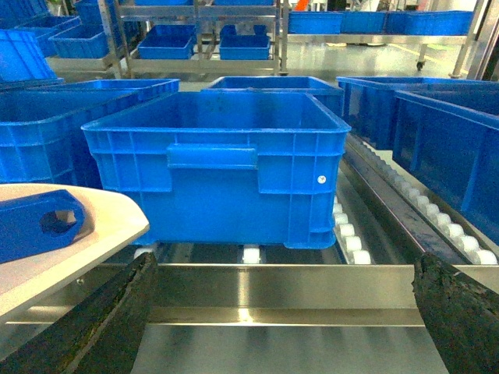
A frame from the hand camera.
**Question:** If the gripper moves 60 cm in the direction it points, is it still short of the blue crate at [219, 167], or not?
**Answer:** nope

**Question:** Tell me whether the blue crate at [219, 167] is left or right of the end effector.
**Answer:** left

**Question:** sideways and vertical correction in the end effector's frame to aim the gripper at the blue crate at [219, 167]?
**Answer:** left by 5.2 cm / down by 8.3 cm

